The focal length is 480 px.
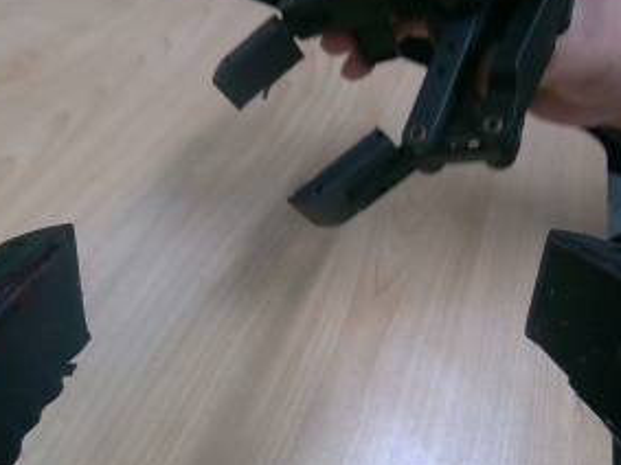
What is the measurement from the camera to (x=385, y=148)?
16.0 centimetres

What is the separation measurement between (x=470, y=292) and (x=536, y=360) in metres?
0.047

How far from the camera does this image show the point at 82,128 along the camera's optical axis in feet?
0.944

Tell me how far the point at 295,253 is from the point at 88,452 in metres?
0.140

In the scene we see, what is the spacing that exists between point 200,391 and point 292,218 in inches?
4.56

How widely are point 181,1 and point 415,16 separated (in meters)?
0.286

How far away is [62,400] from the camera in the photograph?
0.189 metres

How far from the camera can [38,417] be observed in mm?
71

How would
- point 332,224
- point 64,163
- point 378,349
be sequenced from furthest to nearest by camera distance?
point 64,163 > point 378,349 > point 332,224

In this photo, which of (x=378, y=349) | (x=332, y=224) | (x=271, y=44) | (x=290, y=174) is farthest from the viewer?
(x=290, y=174)

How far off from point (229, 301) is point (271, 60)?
11.8 centimetres

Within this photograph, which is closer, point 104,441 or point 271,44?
point 104,441

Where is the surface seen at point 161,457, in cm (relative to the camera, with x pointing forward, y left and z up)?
(18.6, 6.0, -9.1)

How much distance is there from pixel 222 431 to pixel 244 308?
6.1 cm

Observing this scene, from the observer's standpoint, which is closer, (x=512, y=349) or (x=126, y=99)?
(x=512, y=349)

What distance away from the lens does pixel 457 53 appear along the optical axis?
163 mm

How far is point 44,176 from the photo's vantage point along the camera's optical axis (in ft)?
0.846

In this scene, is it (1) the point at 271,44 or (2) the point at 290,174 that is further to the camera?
(2) the point at 290,174

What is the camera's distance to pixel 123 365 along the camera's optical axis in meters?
0.205

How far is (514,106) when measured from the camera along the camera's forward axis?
5.86 inches

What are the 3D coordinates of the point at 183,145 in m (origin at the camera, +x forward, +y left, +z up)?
(0.298, 0.082, 0.056)

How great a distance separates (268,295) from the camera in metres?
0.246

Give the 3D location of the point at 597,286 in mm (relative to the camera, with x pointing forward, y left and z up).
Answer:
(81, -46, -9)
